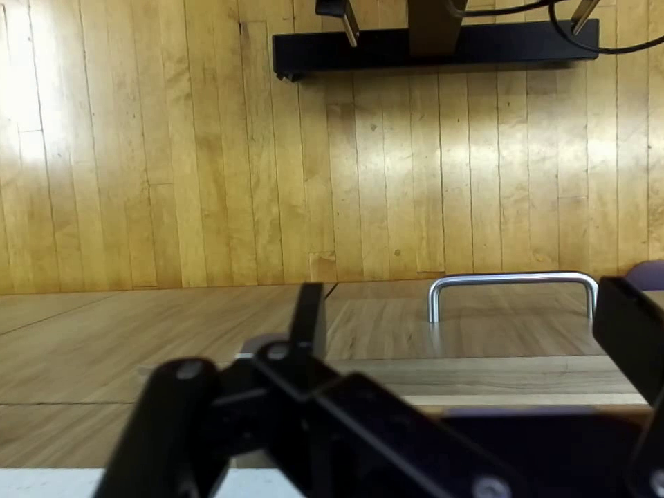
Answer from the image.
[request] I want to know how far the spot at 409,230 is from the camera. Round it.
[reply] Roughly 41 in.
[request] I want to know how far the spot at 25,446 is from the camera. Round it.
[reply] Roughly 15 in.
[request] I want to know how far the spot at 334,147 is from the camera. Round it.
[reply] Roughly 41 in.
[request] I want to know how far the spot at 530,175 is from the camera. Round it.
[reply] Roughly 40 in.
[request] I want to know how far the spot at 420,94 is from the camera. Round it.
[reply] Roughly 40 in.
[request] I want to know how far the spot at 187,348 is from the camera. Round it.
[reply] Roughly 24 in.
